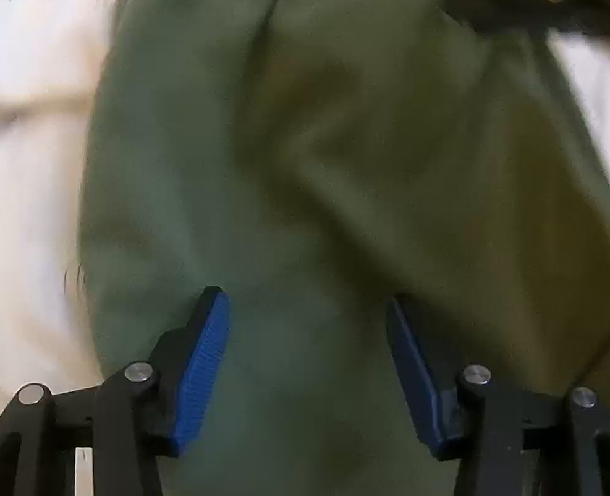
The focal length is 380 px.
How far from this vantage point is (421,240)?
12.7 centimetres

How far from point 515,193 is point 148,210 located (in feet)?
0.43

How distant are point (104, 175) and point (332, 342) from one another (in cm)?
9.4

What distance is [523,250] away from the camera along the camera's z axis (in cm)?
12.9

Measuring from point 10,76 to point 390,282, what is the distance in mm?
175

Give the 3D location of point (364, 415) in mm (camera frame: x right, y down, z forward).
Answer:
(21, 59, 124)

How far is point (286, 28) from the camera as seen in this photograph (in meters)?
0.13

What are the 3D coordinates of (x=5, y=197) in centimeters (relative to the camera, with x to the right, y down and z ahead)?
(-11.6, -1.6, 11.4)

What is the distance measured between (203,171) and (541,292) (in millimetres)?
134

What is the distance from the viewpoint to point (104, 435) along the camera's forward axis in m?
0.06

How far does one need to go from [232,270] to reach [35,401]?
7.5 cm

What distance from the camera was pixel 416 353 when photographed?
90mm

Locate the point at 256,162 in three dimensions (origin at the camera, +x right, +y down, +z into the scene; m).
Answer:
(-0.017, -0.030, 0.131)

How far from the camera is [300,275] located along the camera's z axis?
12.9 cm

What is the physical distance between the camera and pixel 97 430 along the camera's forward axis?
6.0cm

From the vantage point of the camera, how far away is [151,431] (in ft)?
0.21

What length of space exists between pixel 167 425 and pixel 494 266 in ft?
0.38

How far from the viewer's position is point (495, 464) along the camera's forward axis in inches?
2.11
